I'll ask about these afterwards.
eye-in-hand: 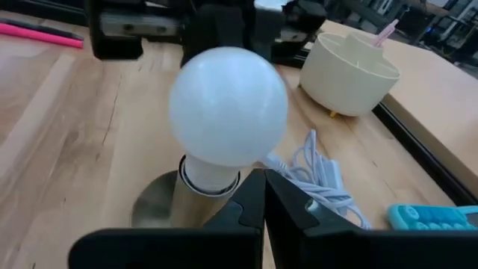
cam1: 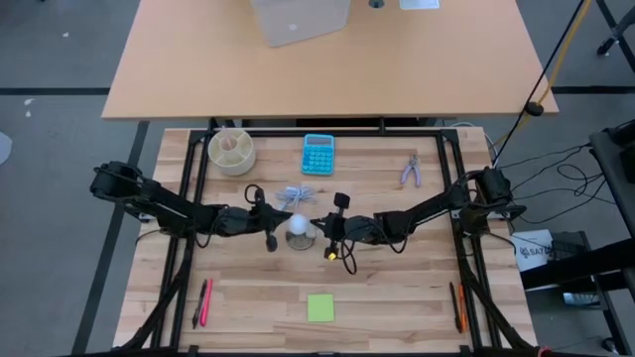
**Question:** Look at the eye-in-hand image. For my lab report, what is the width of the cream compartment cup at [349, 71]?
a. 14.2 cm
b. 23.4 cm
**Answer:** a.

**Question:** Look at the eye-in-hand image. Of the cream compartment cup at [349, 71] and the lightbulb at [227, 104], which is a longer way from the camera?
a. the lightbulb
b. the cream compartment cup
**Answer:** b.

